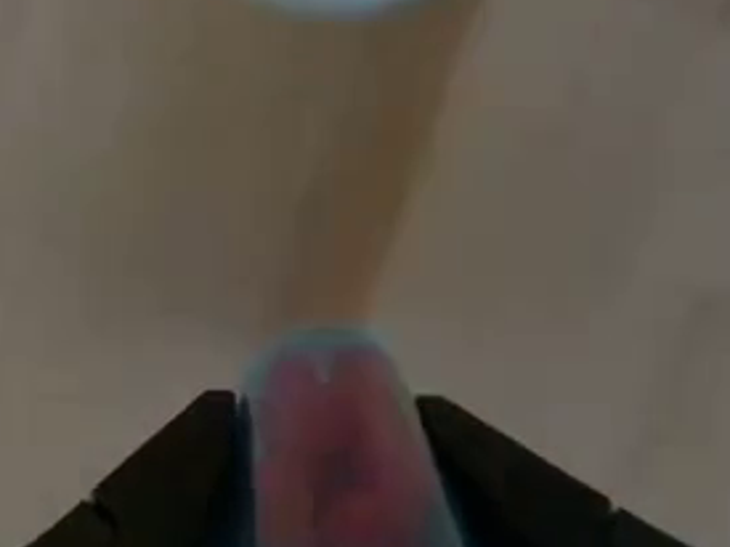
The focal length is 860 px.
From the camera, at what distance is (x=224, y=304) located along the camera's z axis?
0.408 ft

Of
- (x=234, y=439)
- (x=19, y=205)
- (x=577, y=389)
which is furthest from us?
(x=577, y=389)

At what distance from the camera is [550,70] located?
121mm

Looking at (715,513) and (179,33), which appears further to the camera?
(715,513)

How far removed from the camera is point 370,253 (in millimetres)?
125

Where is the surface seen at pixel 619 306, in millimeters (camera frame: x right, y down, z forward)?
(37, 5, 133)

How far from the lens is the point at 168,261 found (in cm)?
12.1

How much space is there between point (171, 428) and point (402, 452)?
0.084ft

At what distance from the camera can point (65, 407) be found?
4.95 inches

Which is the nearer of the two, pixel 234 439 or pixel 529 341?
pixel 234 439

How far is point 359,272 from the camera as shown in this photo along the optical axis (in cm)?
12.6

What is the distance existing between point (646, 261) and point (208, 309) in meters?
0.065

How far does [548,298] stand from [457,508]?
5.4 cm

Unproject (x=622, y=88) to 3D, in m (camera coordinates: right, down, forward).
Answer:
(0.035, -0.025, 0.124)

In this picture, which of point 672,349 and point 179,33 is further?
point 672,349

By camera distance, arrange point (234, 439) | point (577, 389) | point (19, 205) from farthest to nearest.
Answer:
point (577, 389) → point (19, 205) → point (234, 439)

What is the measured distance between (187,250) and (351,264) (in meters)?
0.024

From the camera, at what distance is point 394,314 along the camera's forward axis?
12.9cm

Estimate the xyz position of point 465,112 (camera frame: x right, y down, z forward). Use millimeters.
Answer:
(13, -22, 121)

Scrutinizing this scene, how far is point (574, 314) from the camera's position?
0.133m

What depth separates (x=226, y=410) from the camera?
0.099 meters

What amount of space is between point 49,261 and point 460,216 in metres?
0.059
